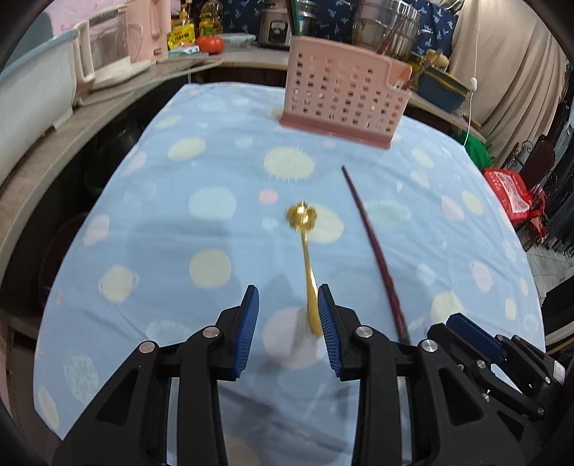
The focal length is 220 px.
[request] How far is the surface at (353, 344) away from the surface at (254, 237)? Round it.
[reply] 14 cm
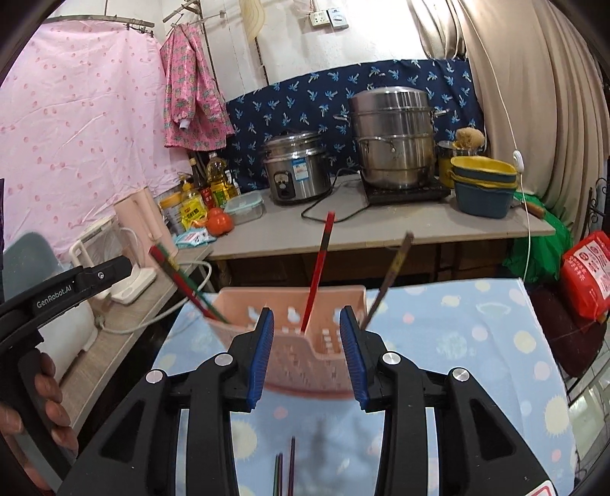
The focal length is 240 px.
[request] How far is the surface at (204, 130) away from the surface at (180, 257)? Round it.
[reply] 71 cm
